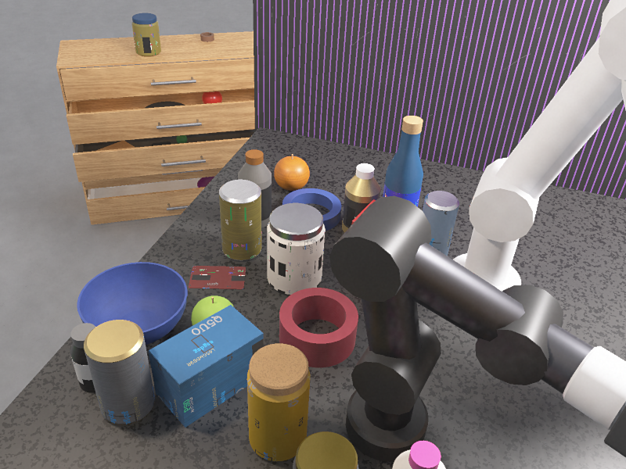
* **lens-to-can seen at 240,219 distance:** 94.4 cm
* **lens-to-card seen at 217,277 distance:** 96.3 cm
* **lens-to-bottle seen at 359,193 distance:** 101.2 cm
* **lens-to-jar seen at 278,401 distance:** 63.9 cm
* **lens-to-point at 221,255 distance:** 100.8 cm
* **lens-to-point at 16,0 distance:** 428.4 cm
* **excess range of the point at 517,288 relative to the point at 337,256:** 8.9 cm
